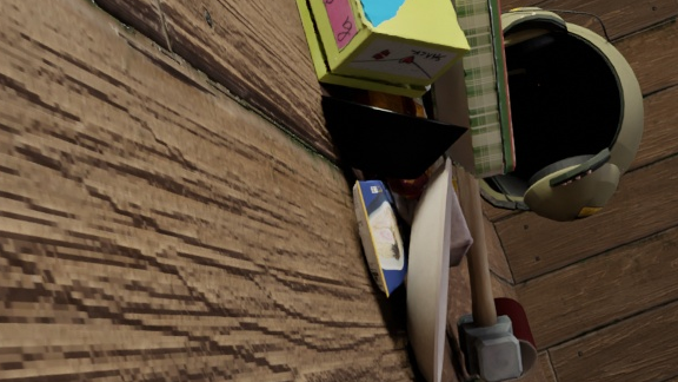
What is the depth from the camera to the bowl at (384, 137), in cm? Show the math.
Opposite edges: (320, 99), (465, 133)
Physical size parallel to the image plane ≈ 12.2 cm
Apparent size = √((465 - 320)² + (133 - 99)²) = 149 px
Focal length ≈ 1080 px
Distance from the camera = focal length × physical size / apparent size = 1080 × 12.2 / 149 = 88.4 cm
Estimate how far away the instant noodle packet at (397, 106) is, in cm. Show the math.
Opposite edges: (383, 92), (412, 201)
Physical size parallel to the image plane ≈ 10.7 cm
Apparent size = √((412 - 383)² + (201 - 92)²) = 113 px
Distance from the camera = focal length × physical size / apparent size = 1080 × 10.7 / 113 = 102.3 cm
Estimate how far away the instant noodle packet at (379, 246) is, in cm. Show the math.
Opposite edges: (361, 180), (390, 295)
Physical size parallel to the image plane ≈ 9.4 cm
Apparent size = √((390 - 361)² + (295 - 180)²) = 119 px
Distance from the camera = focal length × physical size / apparent size = 1080 × 9.4 / 119 = 85.3 cm
